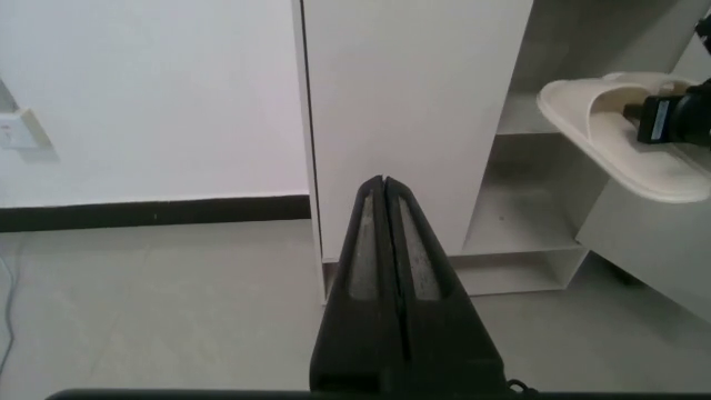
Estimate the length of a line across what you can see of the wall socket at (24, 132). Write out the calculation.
Real size ≈ 7.0 cm
Edge pixels: (24, 109), (24, 148)
Size in pixels = 148 - 109 = 39 px
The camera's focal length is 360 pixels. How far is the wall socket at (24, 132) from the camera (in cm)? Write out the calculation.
Distance from the camera = focal length * real size / size in pixels = 360 * 7.0 / 39 = 64.6 cm
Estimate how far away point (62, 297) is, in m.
0.667
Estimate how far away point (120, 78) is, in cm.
60.4
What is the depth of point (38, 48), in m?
0.570
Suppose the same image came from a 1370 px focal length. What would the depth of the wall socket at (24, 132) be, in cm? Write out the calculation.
Distance from the camera = focal length * real size / size in pixels = 1370 * 7.0 / 39 = 245.9 cm
